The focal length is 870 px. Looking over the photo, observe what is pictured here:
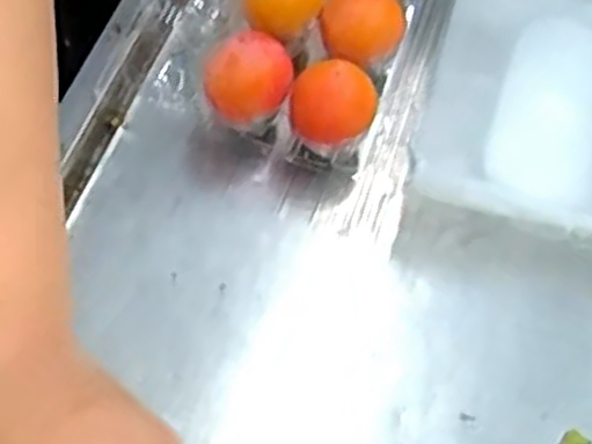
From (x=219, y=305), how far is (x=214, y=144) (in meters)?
0.10

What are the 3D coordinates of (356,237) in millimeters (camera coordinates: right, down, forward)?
(33, 9, 489)

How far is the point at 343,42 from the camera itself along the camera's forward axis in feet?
1.63

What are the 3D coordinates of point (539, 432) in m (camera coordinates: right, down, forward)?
(0.116, 0.102, 0.423)

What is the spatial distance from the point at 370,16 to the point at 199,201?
140mm

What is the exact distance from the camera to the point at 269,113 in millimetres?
478

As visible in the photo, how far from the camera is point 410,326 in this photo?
45.7 cm

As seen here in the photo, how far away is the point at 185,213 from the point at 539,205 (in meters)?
0.19

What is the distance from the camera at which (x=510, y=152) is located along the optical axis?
0.51 m

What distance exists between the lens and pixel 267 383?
16.75 inches

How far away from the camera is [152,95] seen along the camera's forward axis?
1.668 feet

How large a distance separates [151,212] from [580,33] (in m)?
0.27

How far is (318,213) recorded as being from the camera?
19.37 inches

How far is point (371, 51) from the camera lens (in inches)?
19.62

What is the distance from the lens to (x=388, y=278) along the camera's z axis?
1.553ft

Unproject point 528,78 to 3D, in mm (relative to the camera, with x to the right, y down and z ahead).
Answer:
(133, -82, 518)

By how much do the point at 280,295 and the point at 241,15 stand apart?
0.564 feet
